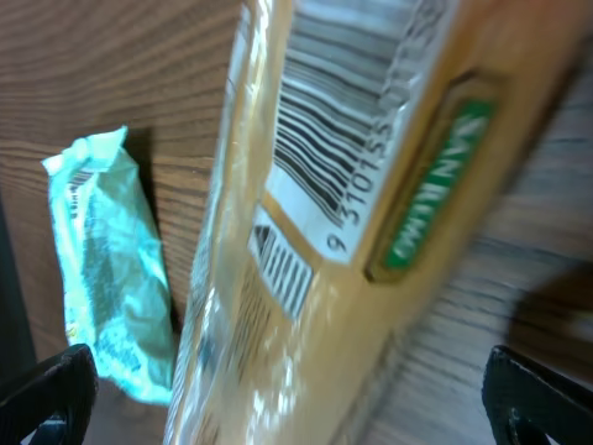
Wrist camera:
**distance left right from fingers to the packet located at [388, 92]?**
right: 1.4 cm

